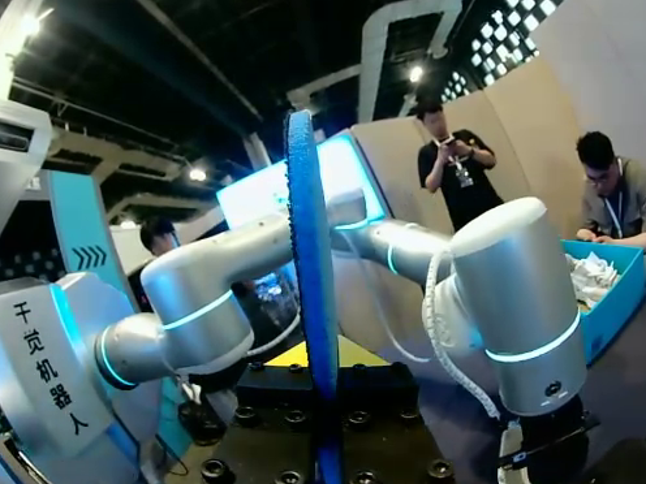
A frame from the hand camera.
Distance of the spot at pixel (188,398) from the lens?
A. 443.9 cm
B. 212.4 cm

B

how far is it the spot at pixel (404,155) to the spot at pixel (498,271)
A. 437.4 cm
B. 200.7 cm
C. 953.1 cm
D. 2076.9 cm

B

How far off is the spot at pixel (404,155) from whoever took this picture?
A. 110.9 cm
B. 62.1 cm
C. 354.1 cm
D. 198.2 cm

D

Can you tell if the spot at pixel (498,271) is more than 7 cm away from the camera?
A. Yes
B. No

A

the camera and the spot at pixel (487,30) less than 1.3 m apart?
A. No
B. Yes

A

